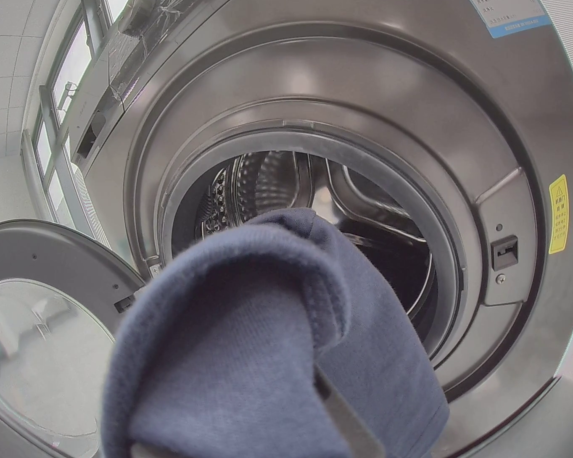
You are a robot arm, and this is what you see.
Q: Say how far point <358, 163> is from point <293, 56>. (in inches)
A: Somewhere around 3.4 inches.
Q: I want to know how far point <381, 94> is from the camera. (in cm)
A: I'd say 12.0 centimetres.
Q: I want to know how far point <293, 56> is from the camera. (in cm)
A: I'd say 12.5 centimetres.
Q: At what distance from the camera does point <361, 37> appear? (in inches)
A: Maybe 4.1 inches.
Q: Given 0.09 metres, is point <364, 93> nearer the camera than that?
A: no
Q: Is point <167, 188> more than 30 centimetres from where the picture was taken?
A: no
